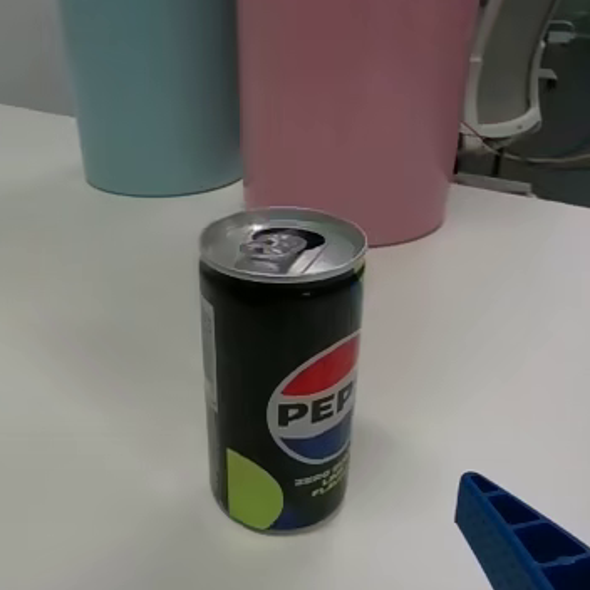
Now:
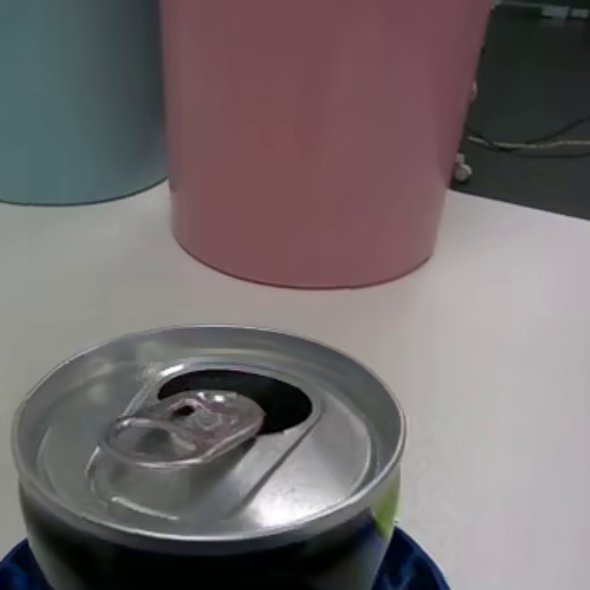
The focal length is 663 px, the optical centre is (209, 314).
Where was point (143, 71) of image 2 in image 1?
[225, 96]
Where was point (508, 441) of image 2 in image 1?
[471, 330]
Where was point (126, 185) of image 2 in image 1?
[211, 181]
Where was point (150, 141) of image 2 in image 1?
[229, 149]
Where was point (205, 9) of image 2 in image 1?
[270, 51]
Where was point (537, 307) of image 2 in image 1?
[513, 259]
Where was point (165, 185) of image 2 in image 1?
[238, 183]
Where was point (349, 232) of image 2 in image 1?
[372, 203]
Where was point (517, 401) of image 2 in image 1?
[483, 310]
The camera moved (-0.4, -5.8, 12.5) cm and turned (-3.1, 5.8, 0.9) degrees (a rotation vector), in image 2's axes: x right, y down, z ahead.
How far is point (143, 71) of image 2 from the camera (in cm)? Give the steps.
Match in image 1: (225, 96)
Lens distortion: small
Corrected for the turn = (225, 96) rotated by (3.1, -5.8, -0.9) degrees = (154, 55)
Shift in y = 55 - 71 = -16 px
Pixels from centre = 55 - 314 = -259 px
Depth = (focal length * move down - pixels from centre * move ahead) / shift = (663 * (-5.8) - (-259) * 12.5) / (-16) = (-3845.4 - (-3237.5)) / (-16) = -607.9 / (-16) = 38.0 cm
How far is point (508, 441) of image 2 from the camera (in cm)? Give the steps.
Match in image 1: (471, 330)
Lens distortion: small
Corrected for the turn = (471, 330) rotated by (3.1, -5.8, -0.9) degrees = (396, 291)
Shift in y = 291 - 441 = -150 px
Pixels from centre = 291 - 314 = -23 px
Depth = (focal length * move down - pixels from centre * move ahead) / shift = (663 * (-5.8) - (-23) * 12.5) / (-150) = (-3845.4 - (-287.5)) / (-150) = -3557.9 / (-150) = 23.7 cm
